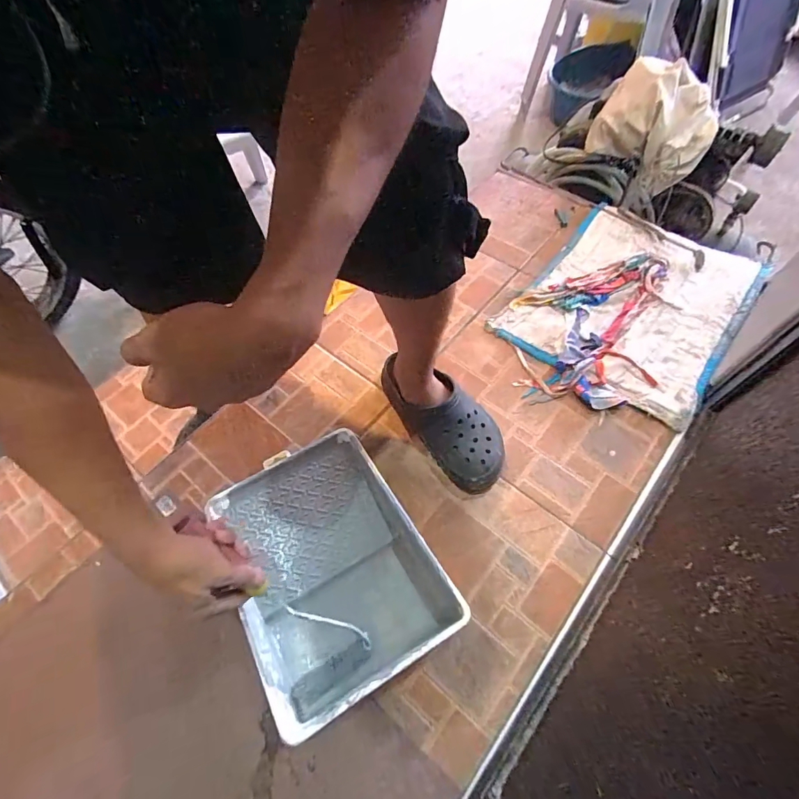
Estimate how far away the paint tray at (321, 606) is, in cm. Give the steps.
Opposite edges: (246, 479), (383, 685)
Real span ≈ 34.6 cm
Span in pixels = √((383 - 246)² + (685 - 479)²) = 247 px
Focal length ≈ 440 px
Depth = focal length · real span / span in pixels = 440 · 34.6 / 247 = 61.6 cm
